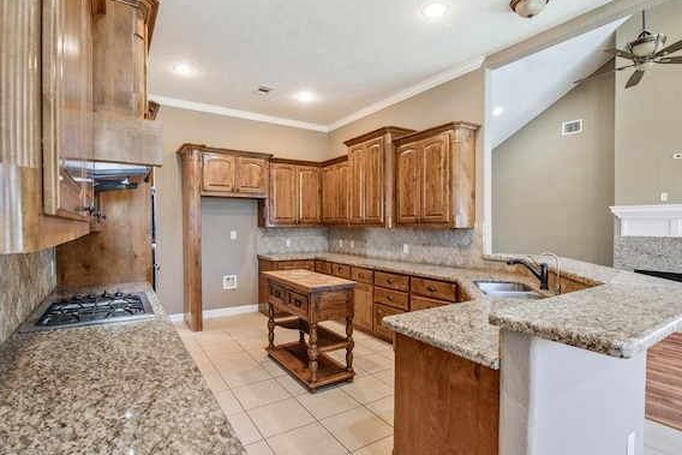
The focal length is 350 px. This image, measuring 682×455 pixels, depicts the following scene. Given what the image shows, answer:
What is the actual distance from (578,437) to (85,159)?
1.84 m

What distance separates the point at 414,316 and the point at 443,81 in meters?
3.28

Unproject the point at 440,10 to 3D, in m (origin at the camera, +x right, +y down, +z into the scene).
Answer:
(0.78, -1.72, 2.78)

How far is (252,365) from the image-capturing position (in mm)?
3427

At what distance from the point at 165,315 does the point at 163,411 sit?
1.08 meters

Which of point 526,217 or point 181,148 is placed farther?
point 526,217

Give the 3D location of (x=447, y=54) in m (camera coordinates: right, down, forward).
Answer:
(1.07, -1.74, 3.54)

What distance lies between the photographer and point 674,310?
1.06 metres

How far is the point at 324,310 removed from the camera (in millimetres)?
3001

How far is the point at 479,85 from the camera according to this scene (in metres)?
3.69

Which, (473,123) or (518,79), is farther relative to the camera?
(518,79)

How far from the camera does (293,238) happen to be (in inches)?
228

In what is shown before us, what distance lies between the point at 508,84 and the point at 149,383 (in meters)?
5.85

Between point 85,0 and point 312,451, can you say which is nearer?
point 85,0

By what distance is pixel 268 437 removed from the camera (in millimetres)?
2314

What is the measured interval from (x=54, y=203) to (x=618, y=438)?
84.4 inches

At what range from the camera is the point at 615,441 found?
5.02 feet

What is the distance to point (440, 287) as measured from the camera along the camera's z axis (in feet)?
11.2

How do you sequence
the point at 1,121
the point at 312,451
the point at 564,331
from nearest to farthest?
the point at 1,121
the point at 564,331
the point at 312,451

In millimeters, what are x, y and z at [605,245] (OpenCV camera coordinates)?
(4623, 312, 6247)

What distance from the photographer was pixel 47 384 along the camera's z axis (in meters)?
1.04

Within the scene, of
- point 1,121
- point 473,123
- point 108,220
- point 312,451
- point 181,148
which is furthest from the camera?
point 181,148

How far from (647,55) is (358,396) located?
3926 millimetres
